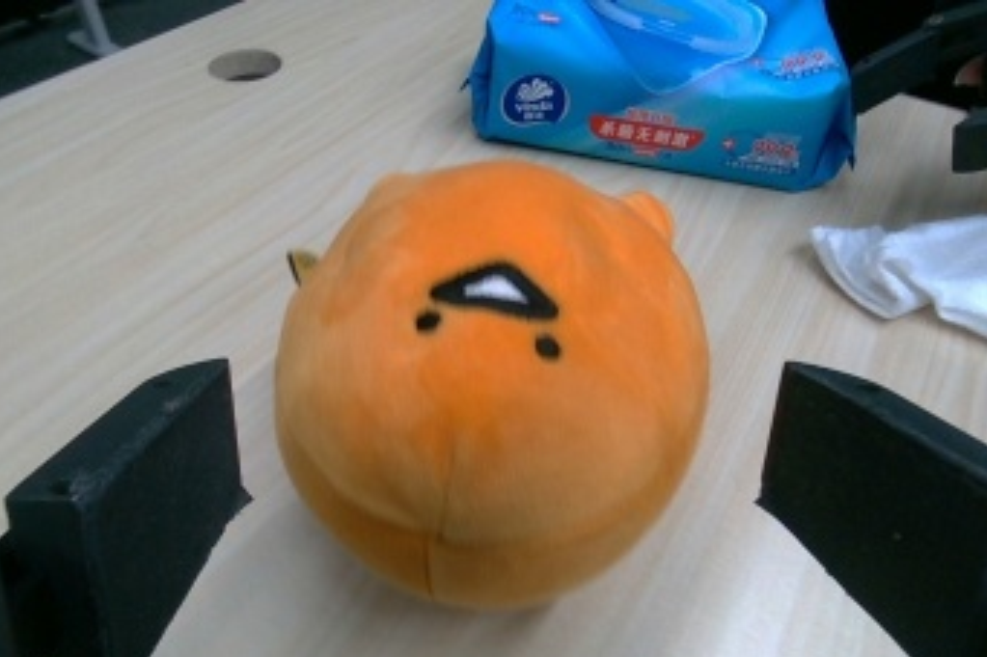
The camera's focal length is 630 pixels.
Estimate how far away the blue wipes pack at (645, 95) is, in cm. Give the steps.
Actual span ≈ 19.1 cm
Endpoints: (473, 95), (849, 95)
Span in the image = 849 − 473 = 376 px
Depth = focal length × actual span / span in the image = 630 × 19.1 / 376 = 32.0 cm
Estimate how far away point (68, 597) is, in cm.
6.2
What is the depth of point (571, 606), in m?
0.198
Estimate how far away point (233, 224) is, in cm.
31.8
